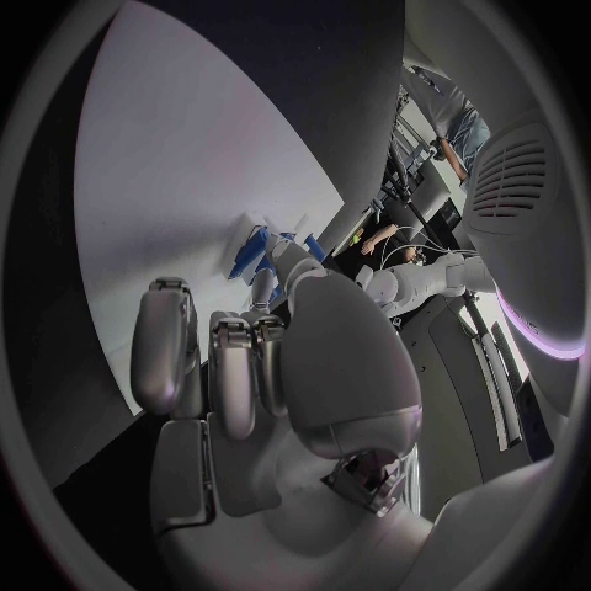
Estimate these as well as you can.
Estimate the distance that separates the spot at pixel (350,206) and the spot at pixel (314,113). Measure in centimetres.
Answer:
35.3 centimetres
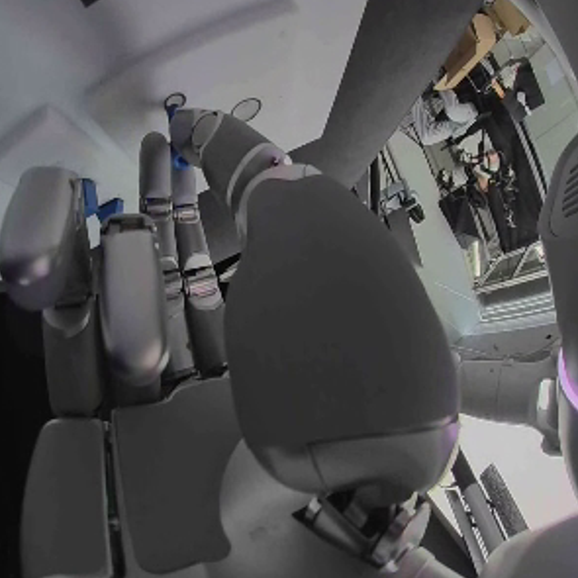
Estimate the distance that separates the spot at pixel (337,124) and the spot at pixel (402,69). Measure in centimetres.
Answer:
8.2 centimetres
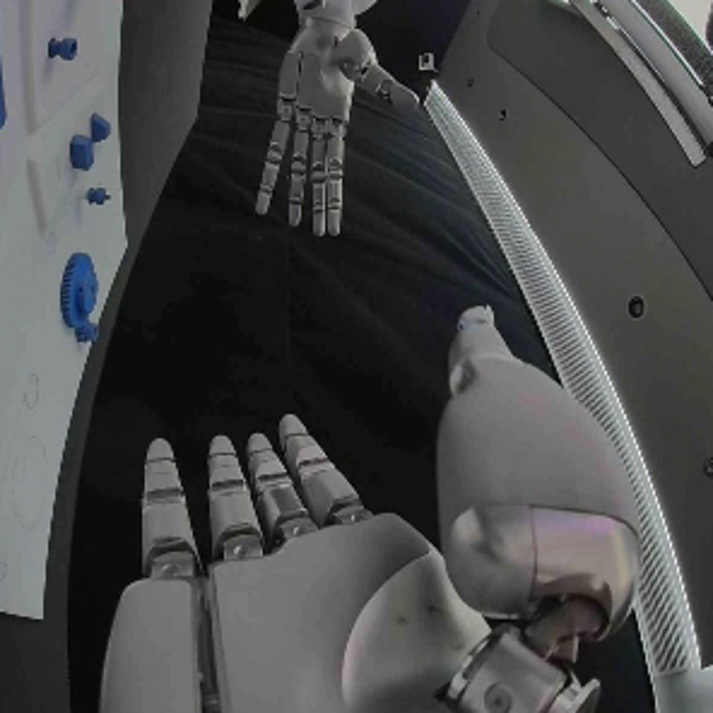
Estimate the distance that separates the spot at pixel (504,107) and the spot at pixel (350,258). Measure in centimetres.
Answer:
158.0 centimetres
